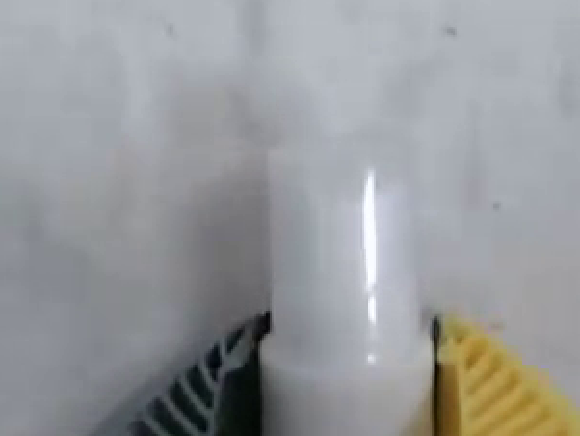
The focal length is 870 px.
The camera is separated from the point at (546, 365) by 144 mm.
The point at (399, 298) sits 115 mm from the camera.
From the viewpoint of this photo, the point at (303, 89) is 130 mm away.
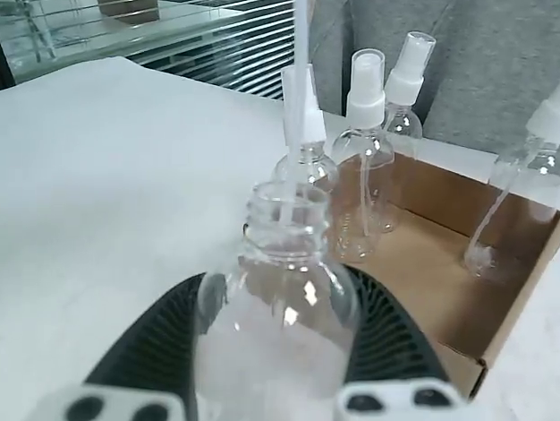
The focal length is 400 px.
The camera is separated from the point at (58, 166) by 403 mm.
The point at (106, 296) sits 271 mm from the camera.
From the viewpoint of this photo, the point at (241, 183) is 388 mm away.
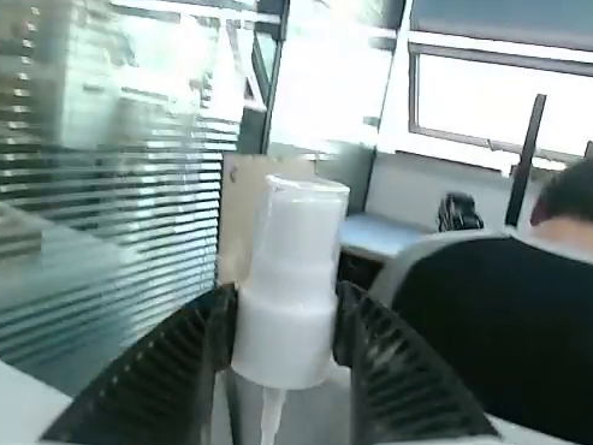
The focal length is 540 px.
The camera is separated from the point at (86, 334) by 1028 mm.
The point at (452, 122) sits 2166 mm from the camera.
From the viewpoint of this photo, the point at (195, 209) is 1228 mm away.
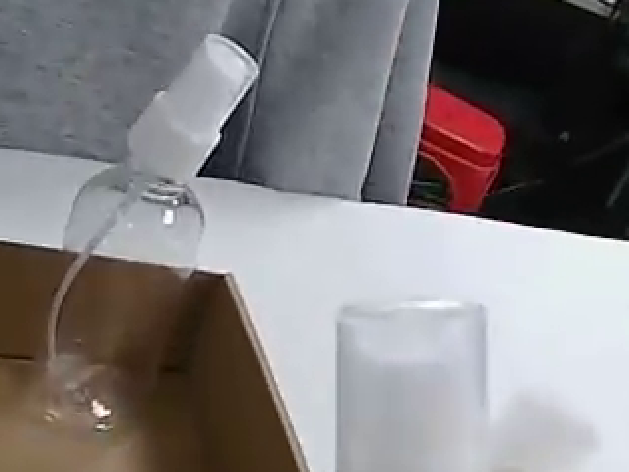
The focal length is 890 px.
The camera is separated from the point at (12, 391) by 355 mm.
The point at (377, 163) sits 566 mm from the camera.
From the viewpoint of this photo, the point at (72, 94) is 475 mm away.
